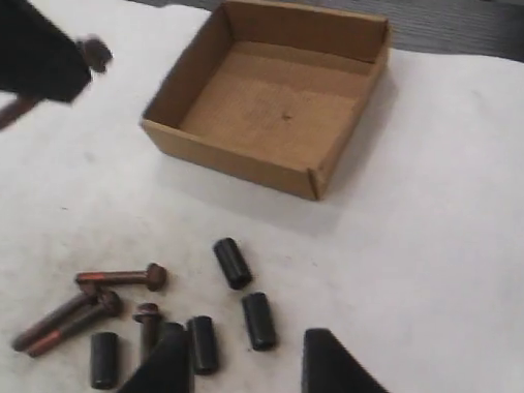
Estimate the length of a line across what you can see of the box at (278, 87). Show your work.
Physical size ≈ 16.5 cm
Endpoints: (180, 55), (361, 114)
Size in the image = √((361 − 180)² + (114 − 55)²) = 190 px
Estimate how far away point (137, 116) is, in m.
0.47
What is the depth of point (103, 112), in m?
0.48
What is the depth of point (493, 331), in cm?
30.3
